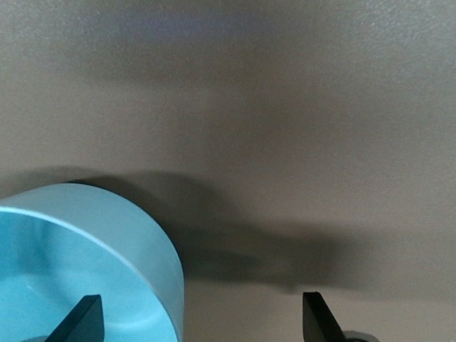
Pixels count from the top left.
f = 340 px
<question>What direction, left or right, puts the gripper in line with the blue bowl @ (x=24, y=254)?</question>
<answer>left</answer>
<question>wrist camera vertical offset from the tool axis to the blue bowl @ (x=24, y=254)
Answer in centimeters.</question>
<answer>1.5 centimeters up</answer>
